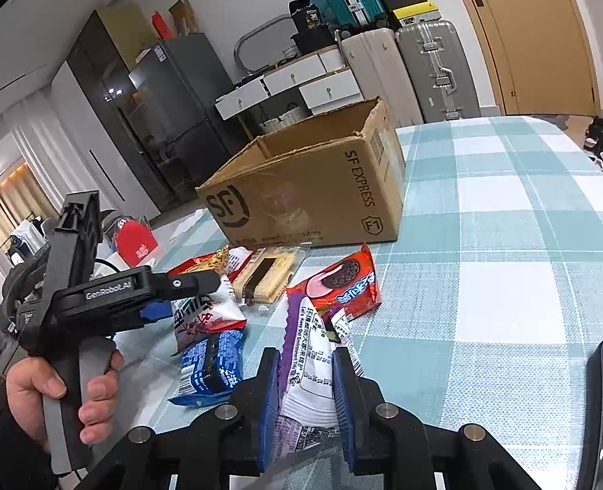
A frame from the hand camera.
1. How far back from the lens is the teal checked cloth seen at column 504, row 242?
195 millimeters
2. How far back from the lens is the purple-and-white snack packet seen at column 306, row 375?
110 millimeters
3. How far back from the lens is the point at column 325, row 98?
1616 millimeters
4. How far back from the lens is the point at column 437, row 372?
142 millimeters
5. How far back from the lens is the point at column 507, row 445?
88 millimeters
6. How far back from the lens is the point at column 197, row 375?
182 millimeters
